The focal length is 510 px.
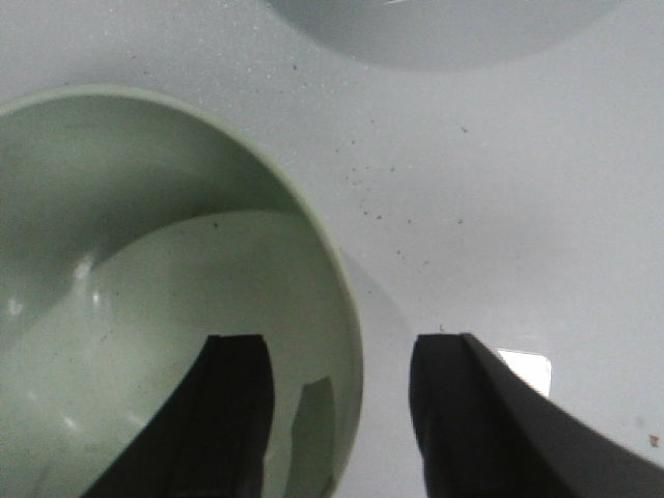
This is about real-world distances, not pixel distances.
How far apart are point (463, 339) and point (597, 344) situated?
3.51 inches

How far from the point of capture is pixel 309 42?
0.181 meters

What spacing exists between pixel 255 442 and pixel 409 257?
101 mm

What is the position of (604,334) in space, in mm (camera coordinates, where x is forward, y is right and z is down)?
(173, 92, 33)

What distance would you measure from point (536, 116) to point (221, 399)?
13.9cm

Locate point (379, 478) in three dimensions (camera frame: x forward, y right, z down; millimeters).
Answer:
(184, 18, 86)

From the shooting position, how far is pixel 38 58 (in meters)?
0.193

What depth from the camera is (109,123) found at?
144 mm

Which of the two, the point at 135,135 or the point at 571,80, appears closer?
the point at 135,135

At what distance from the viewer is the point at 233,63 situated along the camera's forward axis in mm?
185

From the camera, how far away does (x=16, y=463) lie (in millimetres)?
159

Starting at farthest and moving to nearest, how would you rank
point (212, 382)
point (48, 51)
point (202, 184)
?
point (48, 51), point (202, 184), point (212, 382)

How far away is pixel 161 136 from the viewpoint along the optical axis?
152mm

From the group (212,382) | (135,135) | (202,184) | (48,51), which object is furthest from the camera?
(48,51)

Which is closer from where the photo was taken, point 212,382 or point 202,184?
point 212,382

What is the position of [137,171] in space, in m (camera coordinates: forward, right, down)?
(0.159, -0.059, -0.020)

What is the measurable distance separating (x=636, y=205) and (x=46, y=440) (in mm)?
208

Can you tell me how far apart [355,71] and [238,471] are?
14.1cm

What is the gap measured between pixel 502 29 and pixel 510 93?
22 millimetres

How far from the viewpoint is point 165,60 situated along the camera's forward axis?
187 mm

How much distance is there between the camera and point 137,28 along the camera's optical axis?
18.8 centimetres

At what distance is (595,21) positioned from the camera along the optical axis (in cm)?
17.1
